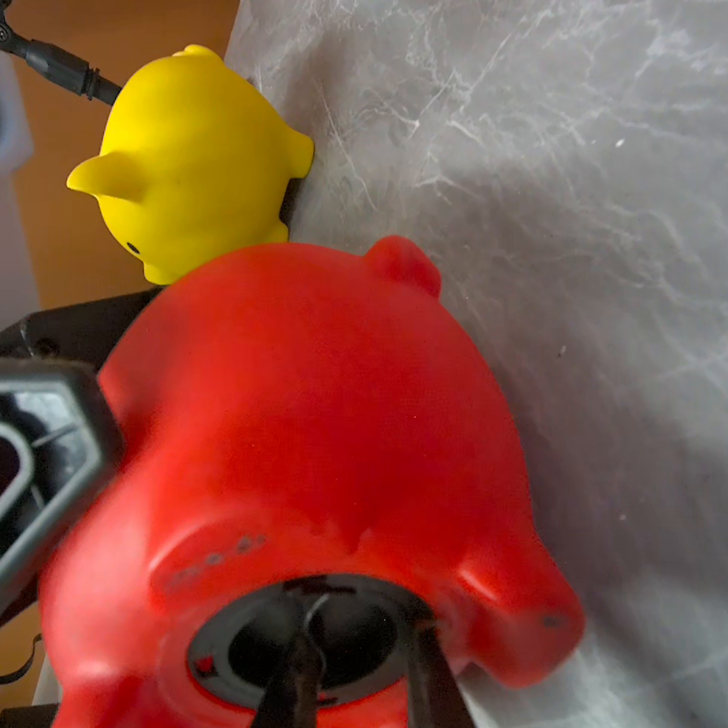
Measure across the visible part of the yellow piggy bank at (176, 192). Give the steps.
Real size ≈ 10.6 cm
Edges: (125, 249), (263, 98)
Size in pixels = √((263 - 125)² + (249 - 98)²) = 205 px
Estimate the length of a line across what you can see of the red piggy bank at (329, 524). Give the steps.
Real size ≈ 7.7 cm
Edges: (75, 526), (532, 524)
Size in pixels = √((532 - 75)² + (526 - 524)²) = 457 px
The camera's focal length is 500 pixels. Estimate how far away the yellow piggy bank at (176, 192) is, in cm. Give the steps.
Depth = focal length · real size / size in pixels = 500 · 10.6 / 205 = 25.9 cm
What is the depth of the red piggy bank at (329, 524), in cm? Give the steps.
Depth = focal length · real size / size in pixels = 500 · 7.7 / 457 = 8.4 cm
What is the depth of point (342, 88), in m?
0.279
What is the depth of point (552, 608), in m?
0.083
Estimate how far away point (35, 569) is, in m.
0.085
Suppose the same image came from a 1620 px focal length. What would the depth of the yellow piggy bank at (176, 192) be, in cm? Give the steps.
Depth = focal length · real size / size in pixels = 1620 · 10.6 / 205 = 83.8 cm
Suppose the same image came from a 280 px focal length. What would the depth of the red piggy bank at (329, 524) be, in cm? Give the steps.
Depth = focal length · real size / size in pixels = 280 · 7.7 / 457 = 4.7 cm
